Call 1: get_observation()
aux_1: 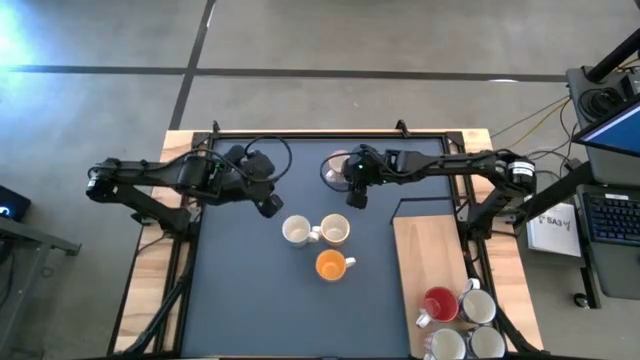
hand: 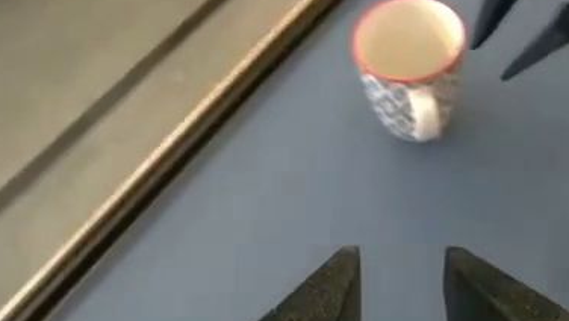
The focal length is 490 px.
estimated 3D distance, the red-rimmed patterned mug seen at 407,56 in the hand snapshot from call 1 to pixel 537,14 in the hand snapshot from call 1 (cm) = 19.7
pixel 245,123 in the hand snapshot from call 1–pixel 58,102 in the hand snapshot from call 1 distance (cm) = 172.3
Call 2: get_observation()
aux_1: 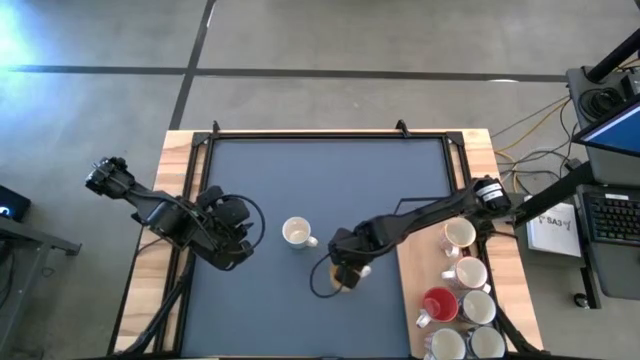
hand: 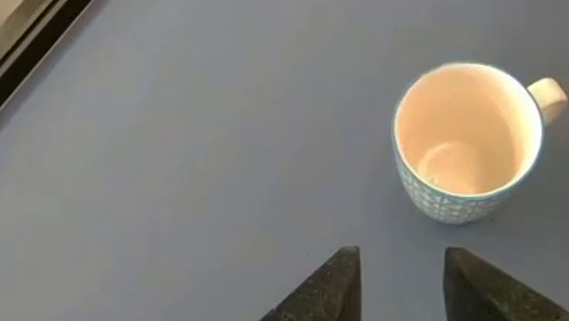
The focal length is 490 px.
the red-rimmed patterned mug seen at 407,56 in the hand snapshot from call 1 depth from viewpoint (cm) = 37.3
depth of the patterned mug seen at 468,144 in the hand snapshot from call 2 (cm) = 34.6
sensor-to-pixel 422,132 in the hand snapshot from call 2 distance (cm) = 32.8
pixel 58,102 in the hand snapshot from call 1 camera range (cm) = 201.7
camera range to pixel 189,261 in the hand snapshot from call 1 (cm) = 45.1
